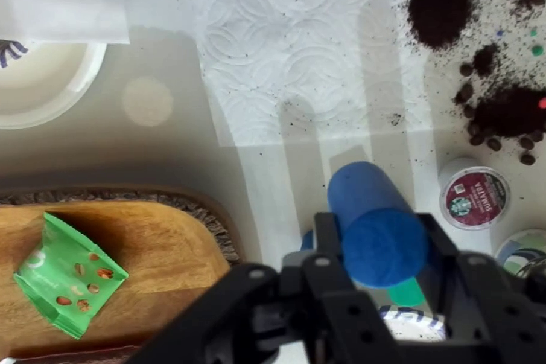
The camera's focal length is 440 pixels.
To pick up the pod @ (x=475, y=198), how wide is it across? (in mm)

48 mm

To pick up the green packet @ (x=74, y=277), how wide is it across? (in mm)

78 mm

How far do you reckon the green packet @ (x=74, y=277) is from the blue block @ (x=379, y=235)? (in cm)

33.9 cm

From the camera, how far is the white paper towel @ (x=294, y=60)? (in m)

0.340 m

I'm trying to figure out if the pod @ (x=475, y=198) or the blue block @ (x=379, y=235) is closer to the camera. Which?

the blue block

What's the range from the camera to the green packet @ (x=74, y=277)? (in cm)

40.0 cm

